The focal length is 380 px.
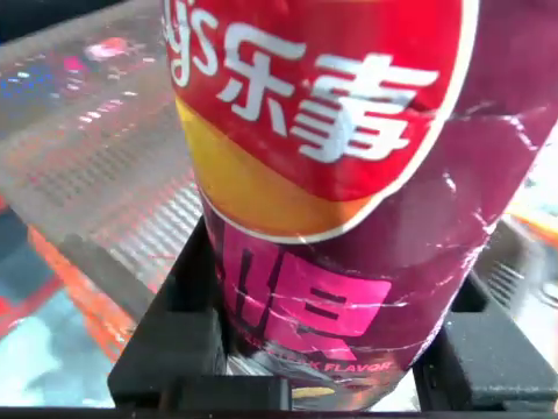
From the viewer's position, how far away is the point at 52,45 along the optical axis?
1.306 ft

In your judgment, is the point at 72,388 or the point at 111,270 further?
the point at 72,388

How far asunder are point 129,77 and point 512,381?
1.676ft

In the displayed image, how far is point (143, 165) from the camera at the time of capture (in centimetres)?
45.0

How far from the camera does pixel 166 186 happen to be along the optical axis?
0.45 metres

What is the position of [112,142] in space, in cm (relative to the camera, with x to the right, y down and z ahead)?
(-19.7, -7.9, 45.4)

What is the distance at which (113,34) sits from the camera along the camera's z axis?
444 millimetres

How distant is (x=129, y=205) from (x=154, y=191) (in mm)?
32

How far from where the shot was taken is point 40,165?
403mm

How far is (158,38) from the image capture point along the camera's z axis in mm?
491

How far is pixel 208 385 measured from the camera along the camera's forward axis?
0.228 ft

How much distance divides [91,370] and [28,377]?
13.1 cm

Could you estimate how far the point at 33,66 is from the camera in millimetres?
392

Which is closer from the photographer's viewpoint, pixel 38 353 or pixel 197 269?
pixel 197 269

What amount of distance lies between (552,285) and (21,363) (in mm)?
1065

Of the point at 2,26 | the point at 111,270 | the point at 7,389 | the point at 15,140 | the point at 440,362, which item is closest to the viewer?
the point at 440,362

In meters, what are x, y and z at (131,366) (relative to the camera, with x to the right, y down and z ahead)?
(-0.028, 0.029, 0.073)

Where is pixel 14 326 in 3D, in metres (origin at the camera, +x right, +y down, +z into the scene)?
(-0.598, 0.264, 0.877)

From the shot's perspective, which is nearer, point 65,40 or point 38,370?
point 65,40

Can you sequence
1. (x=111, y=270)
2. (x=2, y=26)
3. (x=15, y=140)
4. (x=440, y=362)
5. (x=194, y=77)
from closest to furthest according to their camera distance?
1. (x=194, y=77)
2. (x=440, y=362)
3. (x=111, y=270)
4. (x=15, y=140)
5. (x=2, y=26)

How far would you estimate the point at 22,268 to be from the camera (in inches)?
36.57

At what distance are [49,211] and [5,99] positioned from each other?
0.501 feet

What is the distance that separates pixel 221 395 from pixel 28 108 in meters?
0.44
